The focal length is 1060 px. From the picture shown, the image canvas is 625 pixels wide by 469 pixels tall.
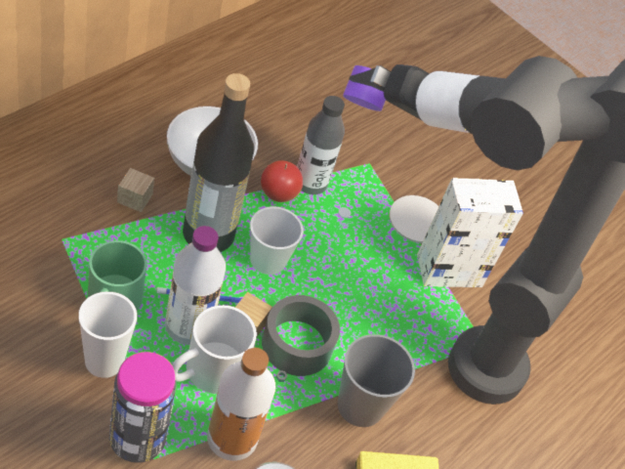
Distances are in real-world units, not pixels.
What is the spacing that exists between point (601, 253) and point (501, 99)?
27.14 inches

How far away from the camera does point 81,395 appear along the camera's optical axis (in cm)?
133.6

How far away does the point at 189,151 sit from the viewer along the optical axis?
161.5 cm

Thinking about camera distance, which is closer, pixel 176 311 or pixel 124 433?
pixel 124 433

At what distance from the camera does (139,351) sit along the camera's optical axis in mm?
1389

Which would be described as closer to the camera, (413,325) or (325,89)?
(413,325)

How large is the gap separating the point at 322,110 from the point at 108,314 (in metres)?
0.425

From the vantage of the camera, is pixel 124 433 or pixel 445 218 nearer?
pixel 124 433

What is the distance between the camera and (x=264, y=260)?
147.5 centimetres

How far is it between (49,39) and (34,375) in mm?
507

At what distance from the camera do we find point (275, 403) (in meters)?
1.382

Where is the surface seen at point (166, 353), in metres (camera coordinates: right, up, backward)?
(-0.192, -0.156, -1.396)

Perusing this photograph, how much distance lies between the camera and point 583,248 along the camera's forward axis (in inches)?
47.86

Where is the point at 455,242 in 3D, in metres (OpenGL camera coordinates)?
(0.198, -0.011, -1.469)

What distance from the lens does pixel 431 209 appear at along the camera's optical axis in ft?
5.374

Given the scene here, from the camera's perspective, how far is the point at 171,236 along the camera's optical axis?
151.4cm

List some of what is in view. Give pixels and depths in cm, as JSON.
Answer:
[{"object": "cup", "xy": [375, 374], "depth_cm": 139.9}, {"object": "bottle", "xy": [221, 168], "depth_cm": 136.8}]

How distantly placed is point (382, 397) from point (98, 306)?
0.368 m
